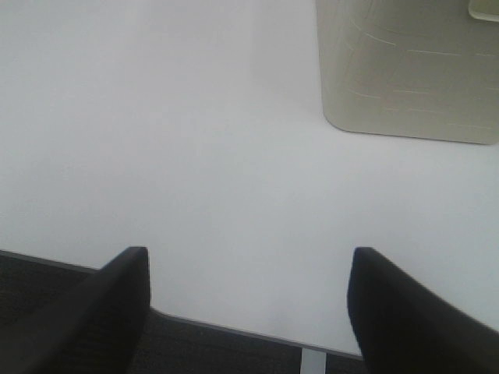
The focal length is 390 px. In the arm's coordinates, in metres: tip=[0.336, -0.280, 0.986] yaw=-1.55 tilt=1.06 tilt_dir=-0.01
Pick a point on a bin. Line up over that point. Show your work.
Bin: pixel (406, 78)
Spot straight below the gripper: below the picture
Gap right in the picture ~ 0.130 m
Gap up in the picture ~ 0.198 m
Picture right, in the arm's axes = (cos(yaw), sin(yaw)) = (cos(-1.55), sin(-1.55)) = (0.021, -1.000)
Picture up, in the arm's axes = (-sin(yaw), cos(yaw)) = (1.000, 0.021)
Move = gap right * picture right + gap up * picture up = 0.130 * (0.021, -1.000) + 0.198 * (1.000, 0.021) = (0.201, -0.126) m
New position = tip + move = (0.336, -0.280) + (0.201, -0.126) = (0.537, -0.406) m
Length of the move = sqrt(0.201**2 + (-0.126)**2) = 0.237 m
Already lined up (within 0.02 m)? 0.237 >= 0.02, so no
